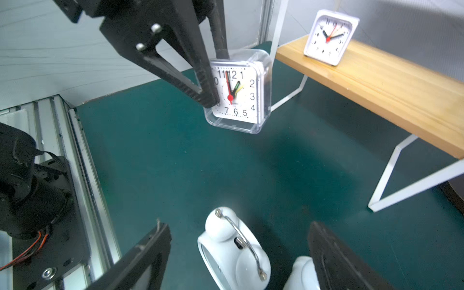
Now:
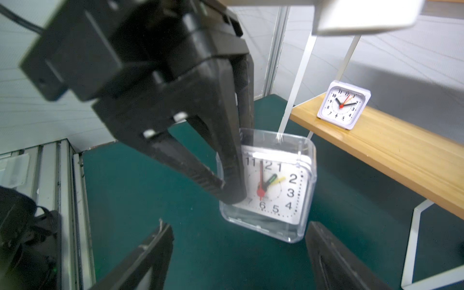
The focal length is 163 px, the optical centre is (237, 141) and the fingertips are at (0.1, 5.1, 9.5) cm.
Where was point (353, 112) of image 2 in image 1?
[340, 46]
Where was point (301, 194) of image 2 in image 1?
[259, 96]
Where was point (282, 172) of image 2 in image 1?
[244, 79]
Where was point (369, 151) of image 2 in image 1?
[351, 85]
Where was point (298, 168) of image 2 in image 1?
[254, 73]
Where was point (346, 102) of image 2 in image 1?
[333, 34]
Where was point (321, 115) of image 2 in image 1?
[308, 52]
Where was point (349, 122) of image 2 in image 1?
[335, 57]
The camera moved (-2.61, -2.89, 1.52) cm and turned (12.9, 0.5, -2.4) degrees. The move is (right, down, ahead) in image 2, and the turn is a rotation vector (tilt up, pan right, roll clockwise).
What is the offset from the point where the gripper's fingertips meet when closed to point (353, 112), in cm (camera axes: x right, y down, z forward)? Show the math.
Same point in image 1: (340, 46)
Lens distortion: small
Without the rotation = (340, 46) rotated by (-12.9, -0.5, 2.4) degrees = (331, 94)
Shift in x = 331 − 353 = -22 px
Pixels from centre = 331 − 237 = 94 px
Depth = (focal length × move right − pixels from centre × move ahead) ÷ shift = (163 × (-2.61) − 94 × 1.52) ÷ (-22) = (-425.43 − 142.88) ÷ (-22) = -568.31 ÷ (-22) = 25.8 cm
Right of the camera ≈ 18.4 cm
Down from the camera ≈ -4.2 cm
Offset = (right, down, depth) − fingertips = (18.4, -4.2, 25.8) − (0.1, 5.1, 9.5) = (18.3, -9.3, 16.3) cm
Is that point where the fingertips would close? no
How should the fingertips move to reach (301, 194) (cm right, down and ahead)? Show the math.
Same point in image 1: (259, 96)
Lens distortion: small, but non-square pixels can throw off triangulation
Estimated depth ≈ 9.6 cm
Right of the camera ≈ 3.8 cm
Down from the camera ≈ 2.9 cm
Offset = (right, down, depth) − fingertips = (3.8, 2.9, 9.6) − (0.1, 5.1, 9.5) = (3.7, -2.2, 0.1) cm
Is that point where the fingertips would close? no
